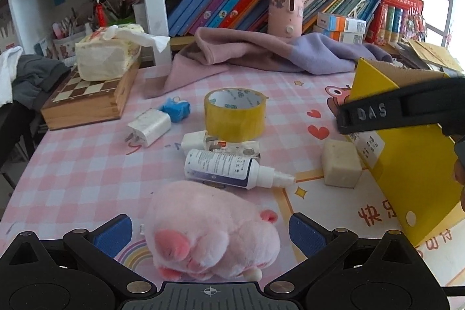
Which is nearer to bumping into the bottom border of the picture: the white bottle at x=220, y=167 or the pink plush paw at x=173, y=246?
The pink plush paw
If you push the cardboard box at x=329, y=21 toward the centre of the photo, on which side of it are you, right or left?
Right
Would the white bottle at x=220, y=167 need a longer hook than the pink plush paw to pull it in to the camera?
Yes
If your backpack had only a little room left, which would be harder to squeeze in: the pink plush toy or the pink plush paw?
The pink plush toy
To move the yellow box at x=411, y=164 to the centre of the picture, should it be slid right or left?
Left
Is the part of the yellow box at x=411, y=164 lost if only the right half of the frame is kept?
No
